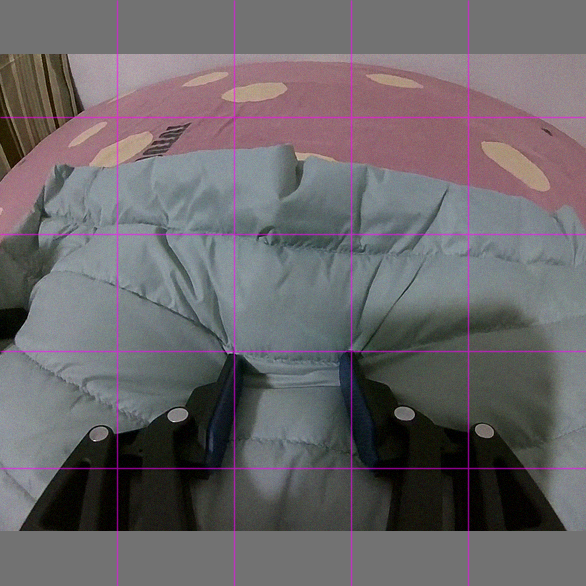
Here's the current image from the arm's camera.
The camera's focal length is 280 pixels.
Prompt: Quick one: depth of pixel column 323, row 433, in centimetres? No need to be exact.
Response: 9 cm

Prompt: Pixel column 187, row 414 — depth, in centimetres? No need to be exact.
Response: 7 cm

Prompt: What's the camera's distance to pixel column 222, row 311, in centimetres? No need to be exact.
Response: 12 cm

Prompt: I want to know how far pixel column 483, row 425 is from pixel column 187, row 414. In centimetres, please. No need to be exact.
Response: 9 cm

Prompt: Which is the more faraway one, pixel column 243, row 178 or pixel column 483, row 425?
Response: Pixel column 243, row 178

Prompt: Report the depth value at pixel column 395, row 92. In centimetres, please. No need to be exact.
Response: 33 cm

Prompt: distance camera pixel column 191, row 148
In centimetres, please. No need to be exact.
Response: 25 cm

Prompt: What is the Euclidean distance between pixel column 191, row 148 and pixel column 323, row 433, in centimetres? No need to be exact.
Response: 28 cm

